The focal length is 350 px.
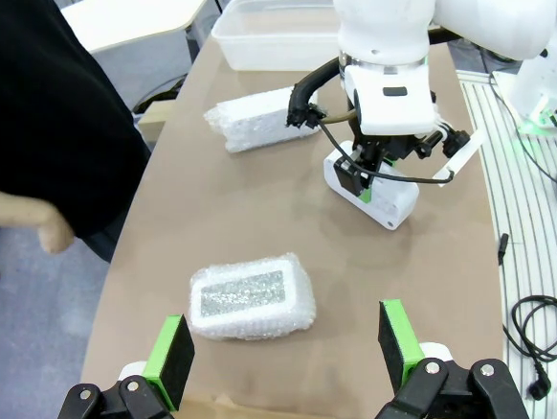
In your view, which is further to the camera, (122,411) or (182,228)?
(182,228)

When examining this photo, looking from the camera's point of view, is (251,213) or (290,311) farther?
(251,213)

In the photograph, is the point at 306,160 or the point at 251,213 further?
the point at 306,160

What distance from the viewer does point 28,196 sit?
51.7 cm

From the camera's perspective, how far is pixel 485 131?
72.1 centimetres

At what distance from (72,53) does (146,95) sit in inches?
68.09

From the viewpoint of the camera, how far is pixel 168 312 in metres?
0.468

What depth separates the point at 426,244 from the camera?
0.468 metres

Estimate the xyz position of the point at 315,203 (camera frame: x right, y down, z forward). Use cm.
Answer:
(5.6, -0.9, 52.6)

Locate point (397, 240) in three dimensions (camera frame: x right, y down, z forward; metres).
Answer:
(0.171, 0.043, 0.477)

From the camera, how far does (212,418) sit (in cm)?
38.6

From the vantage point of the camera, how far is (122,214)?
0.739 m

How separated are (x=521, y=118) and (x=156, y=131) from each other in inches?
63.29

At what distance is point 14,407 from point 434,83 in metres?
2.266

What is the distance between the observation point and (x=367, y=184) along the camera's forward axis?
0.411m

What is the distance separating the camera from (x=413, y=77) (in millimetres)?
287

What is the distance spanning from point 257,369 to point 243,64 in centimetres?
58.4

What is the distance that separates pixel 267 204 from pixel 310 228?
0.079 meters

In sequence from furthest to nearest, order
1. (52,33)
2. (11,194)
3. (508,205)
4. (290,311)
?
(508,205) > (11,194) > (52,33) > (290,311)

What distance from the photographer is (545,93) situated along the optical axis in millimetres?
627

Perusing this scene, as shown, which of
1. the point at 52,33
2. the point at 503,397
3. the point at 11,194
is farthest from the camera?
the point at 11,194

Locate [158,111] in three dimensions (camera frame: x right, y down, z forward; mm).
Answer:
(-633, -518, 1718)

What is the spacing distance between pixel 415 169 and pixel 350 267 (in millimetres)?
202
